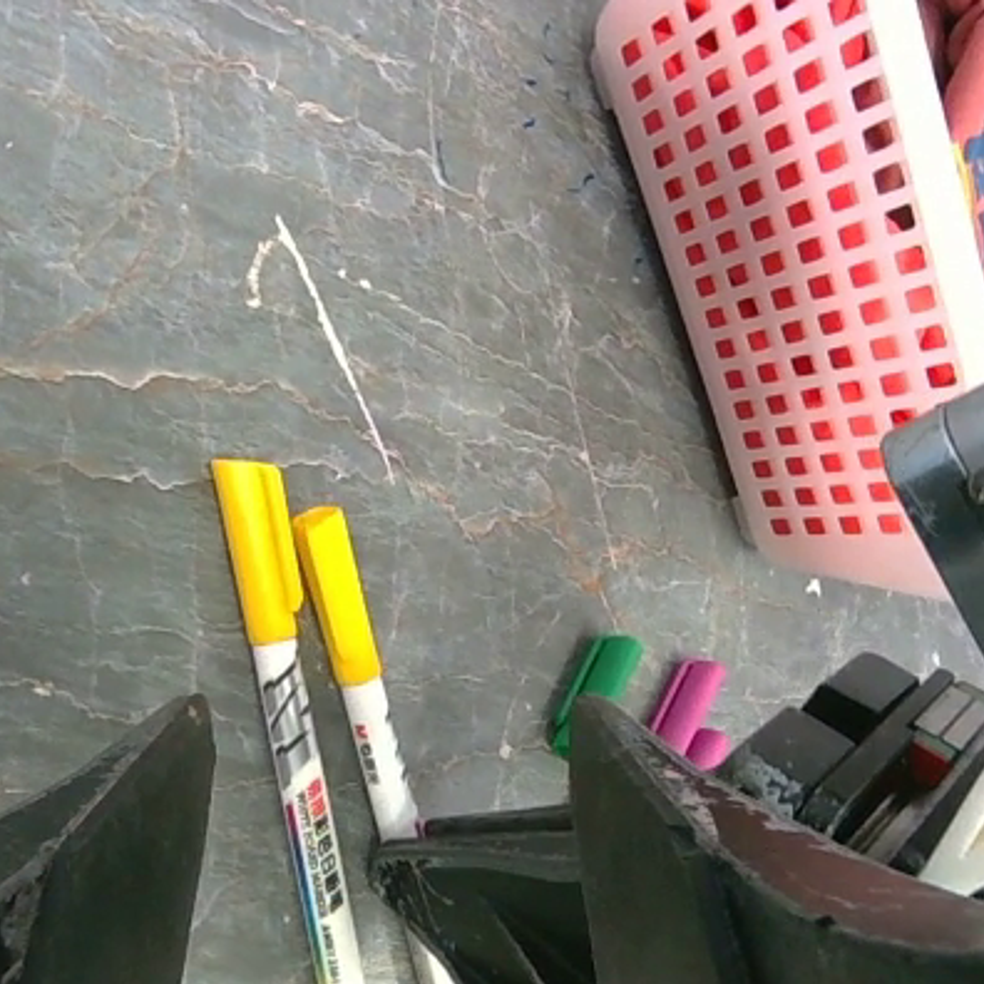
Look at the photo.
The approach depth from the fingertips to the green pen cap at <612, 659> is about 0.085 metres.
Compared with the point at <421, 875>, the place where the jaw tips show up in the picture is higher.
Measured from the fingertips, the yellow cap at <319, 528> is 0.077 metres away.
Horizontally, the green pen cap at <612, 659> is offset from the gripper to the right.
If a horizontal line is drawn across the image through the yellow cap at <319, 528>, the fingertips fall below it.
